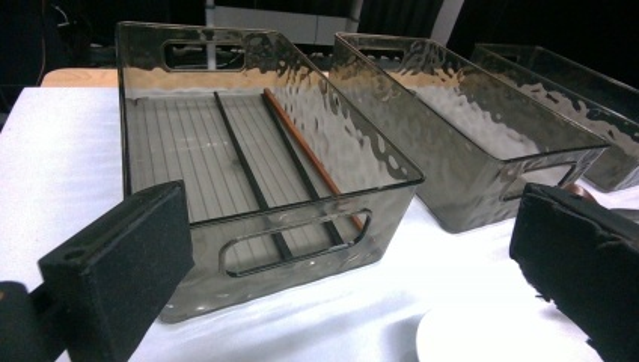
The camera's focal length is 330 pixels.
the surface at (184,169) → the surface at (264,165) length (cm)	6.7
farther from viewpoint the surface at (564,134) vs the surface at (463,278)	surface at (564,134)
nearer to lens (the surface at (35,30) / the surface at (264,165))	surface at (264,165)
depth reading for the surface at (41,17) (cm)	105.8
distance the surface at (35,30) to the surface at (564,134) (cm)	146.5
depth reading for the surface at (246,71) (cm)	37.0
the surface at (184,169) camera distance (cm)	27.0
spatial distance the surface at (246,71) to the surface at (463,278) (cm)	30.1
